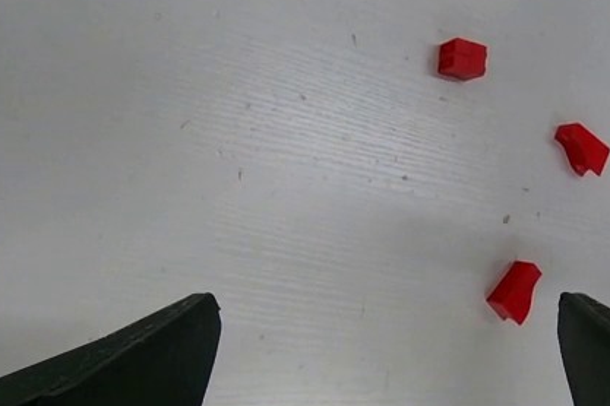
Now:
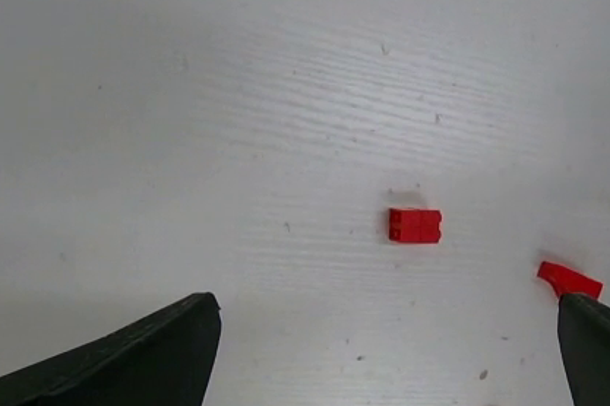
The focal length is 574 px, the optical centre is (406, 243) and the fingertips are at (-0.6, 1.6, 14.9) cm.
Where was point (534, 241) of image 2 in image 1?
[553, 108]
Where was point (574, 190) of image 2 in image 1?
[587, 69]
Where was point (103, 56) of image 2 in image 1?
out of view
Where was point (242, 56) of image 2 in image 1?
out of view
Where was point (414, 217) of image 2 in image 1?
[464, 49]
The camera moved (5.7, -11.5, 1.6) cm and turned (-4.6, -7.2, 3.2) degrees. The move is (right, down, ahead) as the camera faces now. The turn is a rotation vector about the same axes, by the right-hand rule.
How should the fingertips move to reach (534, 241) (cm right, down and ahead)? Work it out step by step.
In image 1: (553, 108)
Lens distortion: small
Corrected for the turn = (553, 108) rotated by (4.6, 7.2, -3.2) degrees = (628, 41)
Parallax in y = 41 - 241 = -200 px
Pixels from centre = 41 - 243 = -202 px
Depth = (focal length * move down - pixels from centre * move ahead) / parallax = (574 * (-11.5) - (-202) * 1.6) / (-200) = (-6601 - (-323.2)) / (-200) = -6277.8 / (-200) = 31.4 cm
Right of the camera = (x - centre x) * depth / focal length = (534 - 406) * 31.4 / 574 = 7.0 cm
Down from the camera = (y - centre y) * depth / focal length = (241 - 243) * 31.4 / 574 = -0.1 cm
From the fingertips = (right, down, depth) - fingertips = (7.0, -0.1, 31.4) - (-0.6, 1.6, 14.9) = (7.6, -1.7, 16.5) cm
Between the fingers? no
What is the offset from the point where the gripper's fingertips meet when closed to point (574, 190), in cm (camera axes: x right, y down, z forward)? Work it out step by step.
In image 1: (587, 69)
Lens distortion: small
Corrected for the turn = (587, 69) rotated by (4.6, 7.2, -3.2) degrees = (665, -6)
Parallax in y = -6 - 190 = -196 px
Pixels from centre = -6 - 243 = -249 px
Depth = (focal length * move down - pixels from centre * move ahead) / parallax = (574 * (-11.5) - (-249) * 1.6) / (-196) = (-6601 - (-398.4)) / (-196) = -6202.6 / (-196) = 31.6 cm
Right of the camera = (x - centre x) * depth / focal length = (574 - 406) * 31.6 / 574 = 9.2 cm
Down from the camera = (y - centre y) * depth / focal length = (190 - 243) * 31.6 / 574 = -2.9 cm
From the fingertips = (right, down, depth) - fingertips = (9.2, -2.9, 31.6) - (-0.6, 1.6, 14.9) = (9.8, -4.5, 16.7) cm
Between the fingers? no
